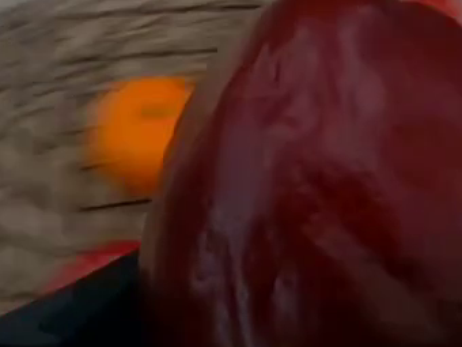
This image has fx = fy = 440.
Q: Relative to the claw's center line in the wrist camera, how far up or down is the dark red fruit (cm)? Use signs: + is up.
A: 3.1
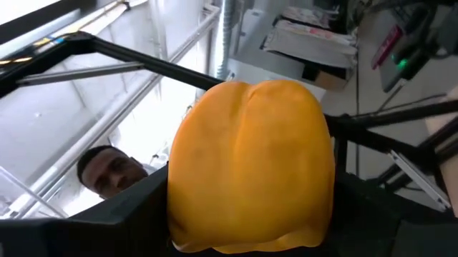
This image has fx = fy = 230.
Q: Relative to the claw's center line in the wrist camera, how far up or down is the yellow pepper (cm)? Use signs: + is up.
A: 1.8
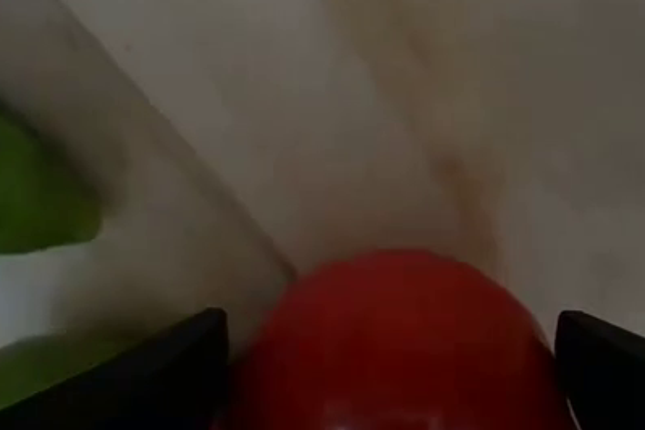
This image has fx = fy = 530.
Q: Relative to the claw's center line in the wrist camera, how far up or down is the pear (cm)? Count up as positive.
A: -2.0
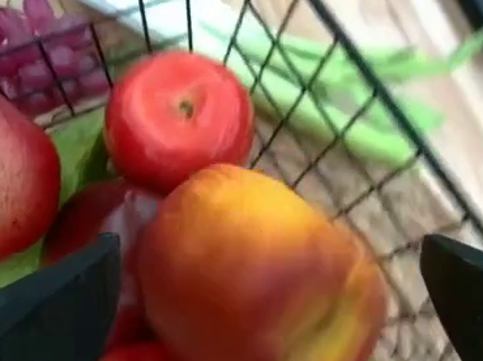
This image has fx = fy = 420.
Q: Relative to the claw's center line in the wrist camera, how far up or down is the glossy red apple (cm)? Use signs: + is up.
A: 0.9
